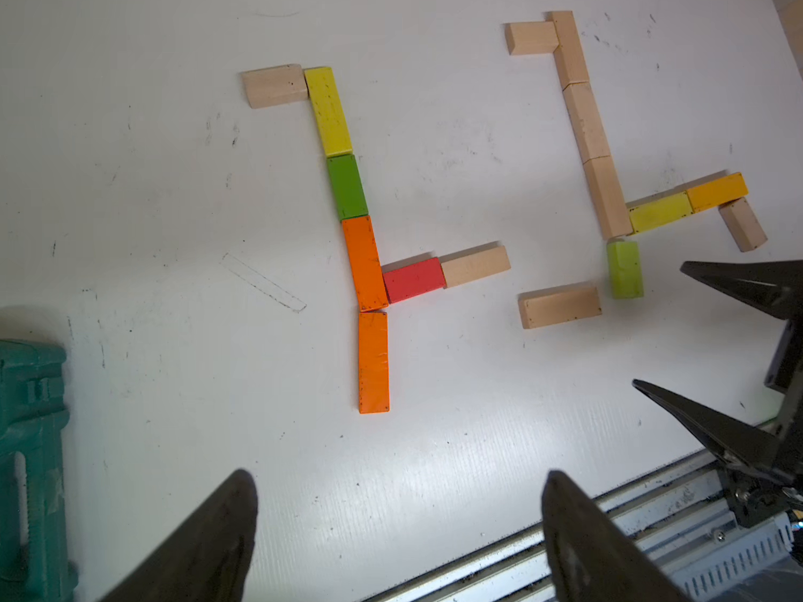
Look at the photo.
Q: I'd like the distance from the camera to the yellow block at [660, 212]. (in millimetres) Answer in JSON.
A: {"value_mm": 420}
Q: The white counter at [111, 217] and the orange-yellow block at [716, 191]: which one is nearer to the camera? Answer in JSON.
A: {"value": "white counter"}
